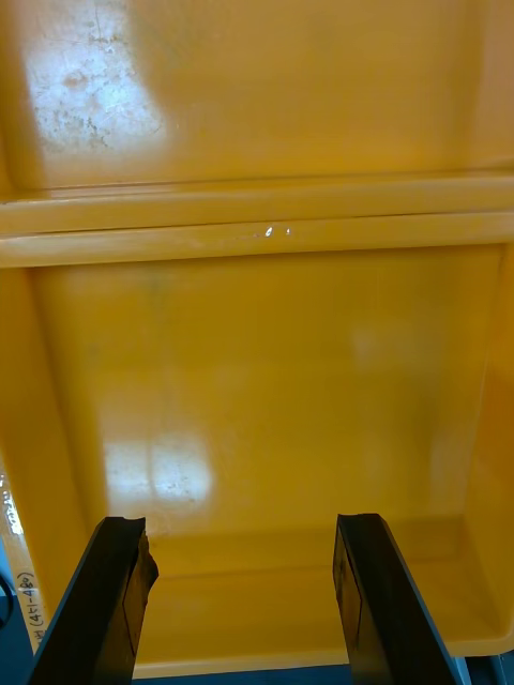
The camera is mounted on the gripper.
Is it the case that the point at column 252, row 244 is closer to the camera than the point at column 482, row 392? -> yes
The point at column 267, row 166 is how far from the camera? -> 9.7 in
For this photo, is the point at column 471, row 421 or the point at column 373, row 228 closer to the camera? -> the point at column 373, row 228
